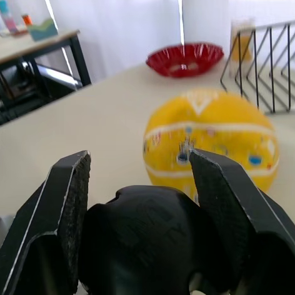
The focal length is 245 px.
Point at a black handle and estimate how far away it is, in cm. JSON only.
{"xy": [146, 237], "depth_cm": 6.7}
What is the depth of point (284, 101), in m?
0.501
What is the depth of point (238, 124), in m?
0.273
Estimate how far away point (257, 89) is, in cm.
54.2
